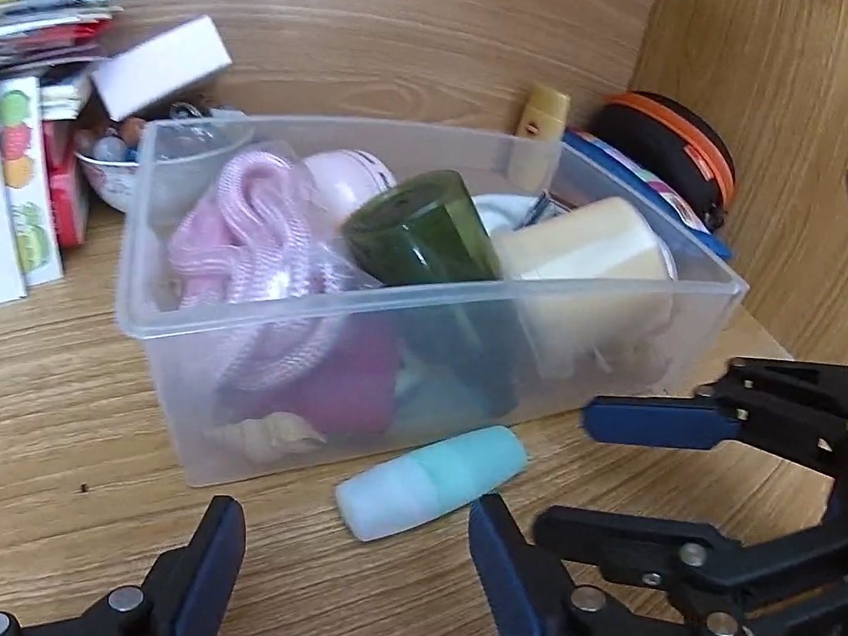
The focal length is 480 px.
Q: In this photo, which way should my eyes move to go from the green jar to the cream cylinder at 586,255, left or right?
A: Right.
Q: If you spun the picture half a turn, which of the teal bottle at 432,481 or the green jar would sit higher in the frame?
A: The teal bottle.
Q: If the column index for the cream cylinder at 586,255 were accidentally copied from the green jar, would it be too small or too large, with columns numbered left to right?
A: Too small.
